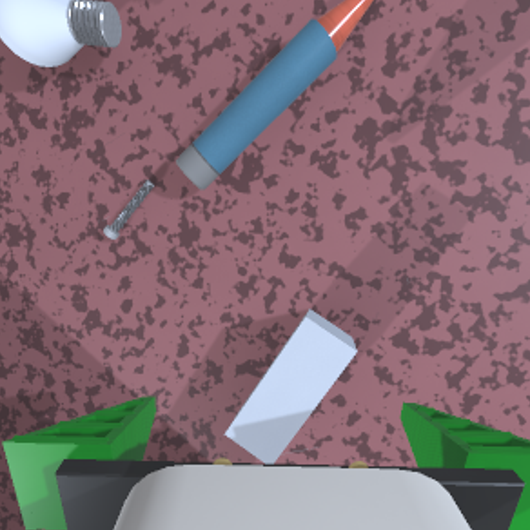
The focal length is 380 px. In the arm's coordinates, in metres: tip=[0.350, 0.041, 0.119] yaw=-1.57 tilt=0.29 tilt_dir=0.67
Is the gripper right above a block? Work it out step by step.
Block: at (291, 387)
Going straight down, the gripper lands at: (284, 390)
Error right in the image ≈ 0.003 m
Error up in the image ≈ 0.001 m
Image right, in the arm's axes = (cos(yaw), sin(yaw)) = (cos(-1.57), sin(-1.57)) = (0.001, -1.000)
Image up, in the arm's axes = (-sin(yaw), cos(yaw)) = (1.000, 0.001)
Move = error right × image right + error up × image up = 0.003 × (0.001, -1.000) + 0.001 × (1.000, 0.001) = (0.001, -0.003) m
New position = tip + move = (0.350, 0.041) + (0.001, -0.003) = (0.351, 0.038) m
Length of the move = √(0.001² + (-0.003)²) = 0.003 m
Lined up (within 0.02 m)? 0.003 < 0.02, so yes
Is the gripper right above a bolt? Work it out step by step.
Bolt: at (127, 211)
Going straight down, the gripper lands at: (284, 390)
Error right in the image ≈ -0.087 m
Error up in the image ≈ 0.079 m
Image right, in the arm's axes = (cos(yaw), sin(yaw)) = (cos(-1.57), sin(-1.57)) = (0.001, -1.000)
Image up, in the arm's axes = (-sin(yaw), cos(yaw)) = (1.000, 0.001)
Move = error right × image right + error up × image up = -0.087 × (0.001, -1.000) + 0.079 × (1.000, 0.001) = (0.079, 0.087) m
New position = tip + move = (0.350, 0.041) + (0.079, 0.087) = (0.429, 0.128) m
Length of the move = √(0.079² + 0.087²) = 0.118 m
Lined up (within 0.02 m)? 0.118 ≥ 0.02, so no
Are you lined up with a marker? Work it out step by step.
Marker: at (274, 88)
Going straight down, the gripper lands at: (284, 390)
Error right in the image ≈ -0.010 m
Error up in the image ≈ 0.128 m
Image right, in the arm's axes = (cos(yaw), sin(yaw)) = (cos(-1.57), sin(-1.57)) = (0.001, -1.000)
Image up, in the arm's axes = (-sin(yaw), cos(yaw)) = (1.000, 0.001)
Move = error right × image right + error up × image up = -0.010 × (0.001, -1.000) + 0.128 × (1.000, 0.001) = (0.128, 0.010) m
New position = tip + move = (0.350, 0.041) + (0.128, 0.010) = (0.478, 0.051) m
Length of the move = √(0.128² + 0.010²) = 0.128 m
Lined up (within 0.02 m)? 0.128 ≥ 0.02, so no
